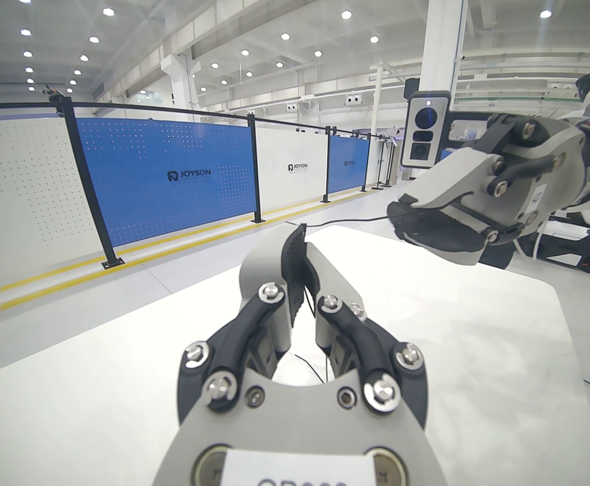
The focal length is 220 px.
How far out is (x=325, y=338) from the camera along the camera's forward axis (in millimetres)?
89

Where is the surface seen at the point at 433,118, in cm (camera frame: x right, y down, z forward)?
(12.0, -11.2, 19.2)

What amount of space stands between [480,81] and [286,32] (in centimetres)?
404.4

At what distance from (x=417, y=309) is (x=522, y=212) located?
29.3 centimetres

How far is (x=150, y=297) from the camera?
1.303m

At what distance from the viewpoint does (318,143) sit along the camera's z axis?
3174 mm

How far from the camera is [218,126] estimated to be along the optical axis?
2009 millimetres

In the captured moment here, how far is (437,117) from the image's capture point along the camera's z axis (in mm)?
190

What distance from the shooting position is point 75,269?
150.0 cm

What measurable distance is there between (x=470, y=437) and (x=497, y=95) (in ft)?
20.662

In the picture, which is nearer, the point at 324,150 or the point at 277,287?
the point at 277,287

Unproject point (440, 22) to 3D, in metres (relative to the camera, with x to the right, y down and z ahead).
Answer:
(2.257, -3.563, 3.188)

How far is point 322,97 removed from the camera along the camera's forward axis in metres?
5.121

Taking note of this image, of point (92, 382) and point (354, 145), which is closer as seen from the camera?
point (92, 382)

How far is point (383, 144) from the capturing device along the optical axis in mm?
4410

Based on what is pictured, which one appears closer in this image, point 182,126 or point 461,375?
point 461,375

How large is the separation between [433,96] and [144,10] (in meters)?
5.638

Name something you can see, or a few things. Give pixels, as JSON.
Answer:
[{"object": "zip tie", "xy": [350, 220]}]
